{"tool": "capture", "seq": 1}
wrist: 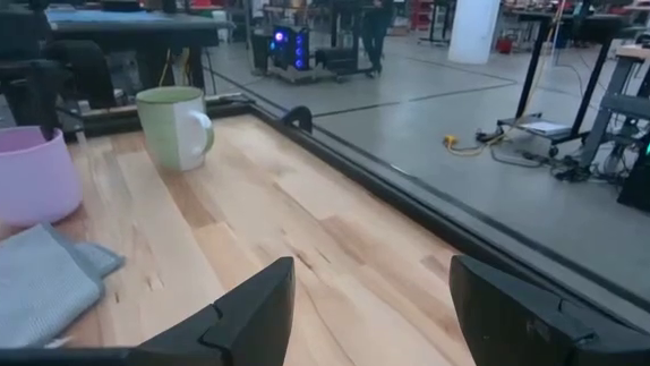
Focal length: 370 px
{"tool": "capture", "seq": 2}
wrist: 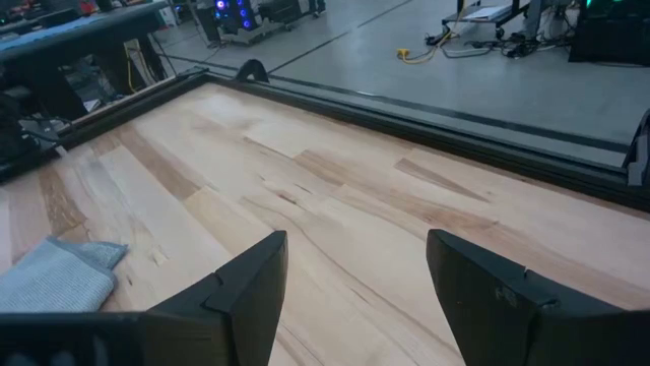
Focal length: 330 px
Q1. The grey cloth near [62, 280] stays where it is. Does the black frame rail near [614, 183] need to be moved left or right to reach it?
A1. Left.

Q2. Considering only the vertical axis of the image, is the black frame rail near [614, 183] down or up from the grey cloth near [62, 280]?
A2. Up.

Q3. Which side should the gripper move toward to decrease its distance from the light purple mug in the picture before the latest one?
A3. Left.

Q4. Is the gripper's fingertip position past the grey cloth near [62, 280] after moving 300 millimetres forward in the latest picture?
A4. Yes.

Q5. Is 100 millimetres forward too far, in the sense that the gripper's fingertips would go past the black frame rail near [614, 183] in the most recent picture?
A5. No.

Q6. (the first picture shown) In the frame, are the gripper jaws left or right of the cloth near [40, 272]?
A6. Right.

